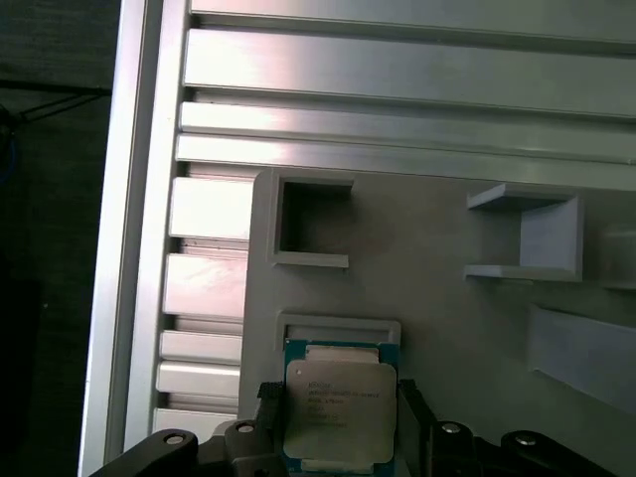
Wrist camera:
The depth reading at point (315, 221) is 19.7 centimeters.
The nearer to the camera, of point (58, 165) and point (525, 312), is point (525, 312).
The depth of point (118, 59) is 20.7 centimeters.
